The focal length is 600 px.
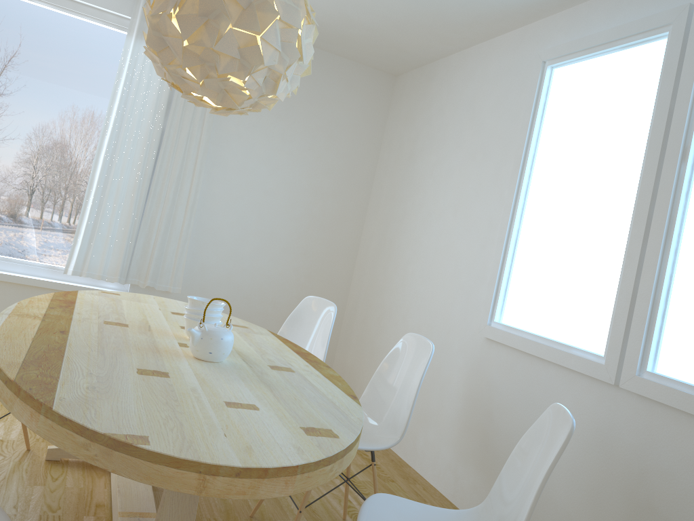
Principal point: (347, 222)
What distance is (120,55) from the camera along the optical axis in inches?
170

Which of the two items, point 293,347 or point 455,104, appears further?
point 455,104

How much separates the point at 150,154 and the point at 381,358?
2.18m

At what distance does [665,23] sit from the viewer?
8.30ft

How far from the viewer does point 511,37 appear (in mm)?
3637

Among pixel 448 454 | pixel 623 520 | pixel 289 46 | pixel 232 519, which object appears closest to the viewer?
pixel 289 46

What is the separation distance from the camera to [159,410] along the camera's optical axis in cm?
143

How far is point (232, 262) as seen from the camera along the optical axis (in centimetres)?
460

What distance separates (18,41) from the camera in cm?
407

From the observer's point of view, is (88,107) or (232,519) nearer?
(232,519)

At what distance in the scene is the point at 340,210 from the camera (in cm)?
492

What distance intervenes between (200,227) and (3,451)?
2132mm

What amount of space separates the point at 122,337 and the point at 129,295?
102cm

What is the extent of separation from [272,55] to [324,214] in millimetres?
2862

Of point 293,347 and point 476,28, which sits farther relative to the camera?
point 476,28

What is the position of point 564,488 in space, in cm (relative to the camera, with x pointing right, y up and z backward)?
(92, -112, -254)

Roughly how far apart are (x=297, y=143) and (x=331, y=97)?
0.48 meters

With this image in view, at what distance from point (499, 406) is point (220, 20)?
224cm

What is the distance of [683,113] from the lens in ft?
7.72

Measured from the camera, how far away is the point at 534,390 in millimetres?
2826

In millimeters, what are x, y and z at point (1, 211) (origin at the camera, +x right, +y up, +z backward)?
(-2352, 72, -4077)

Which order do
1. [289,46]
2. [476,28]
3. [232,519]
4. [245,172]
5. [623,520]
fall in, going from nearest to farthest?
[289,46], [623,520], [232,519], [476,28], [245,172]

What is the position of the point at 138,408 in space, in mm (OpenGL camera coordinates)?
(-489, -436, -1408)
